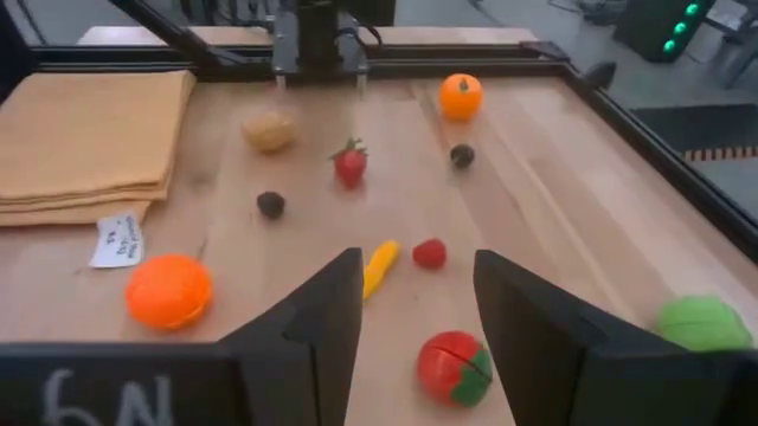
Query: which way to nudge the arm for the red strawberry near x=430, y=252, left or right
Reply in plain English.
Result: Right, no doubt.
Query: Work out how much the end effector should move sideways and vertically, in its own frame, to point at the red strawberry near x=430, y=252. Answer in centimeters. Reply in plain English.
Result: Go 3.2 cm right and 8.5 cm down.
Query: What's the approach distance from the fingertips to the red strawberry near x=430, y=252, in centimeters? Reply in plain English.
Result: About 18.0 cm.
